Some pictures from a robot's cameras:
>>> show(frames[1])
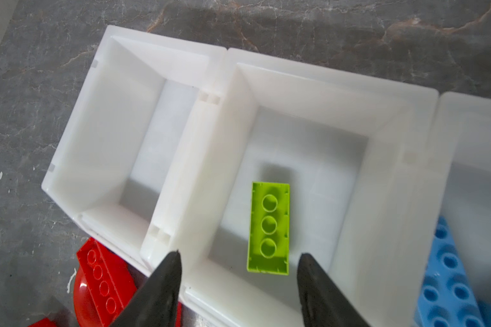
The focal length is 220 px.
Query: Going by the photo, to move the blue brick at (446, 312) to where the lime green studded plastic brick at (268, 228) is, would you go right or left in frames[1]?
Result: left
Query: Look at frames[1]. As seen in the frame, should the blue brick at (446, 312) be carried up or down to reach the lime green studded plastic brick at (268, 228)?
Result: up
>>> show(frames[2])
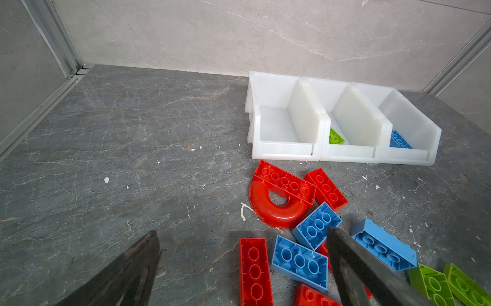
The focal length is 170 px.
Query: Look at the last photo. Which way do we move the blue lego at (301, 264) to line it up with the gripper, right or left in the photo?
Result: left
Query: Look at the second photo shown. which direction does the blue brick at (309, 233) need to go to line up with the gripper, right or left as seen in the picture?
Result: left
